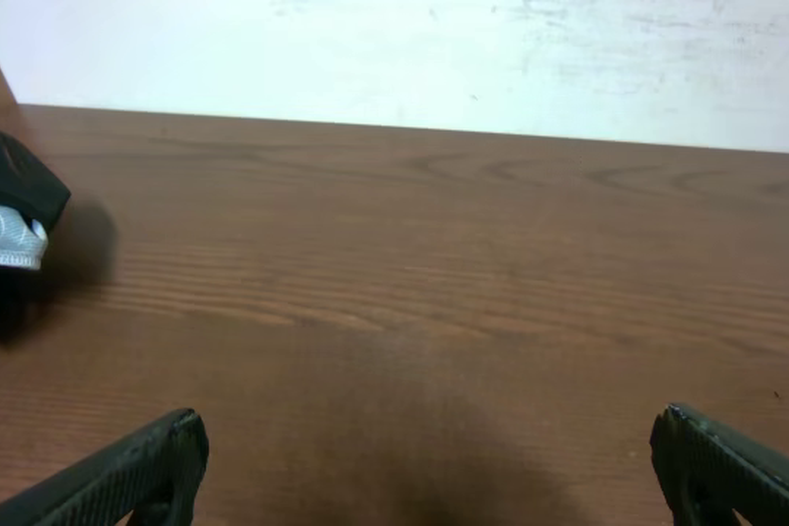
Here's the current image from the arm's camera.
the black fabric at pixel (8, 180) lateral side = left
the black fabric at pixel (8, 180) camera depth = 28 cm
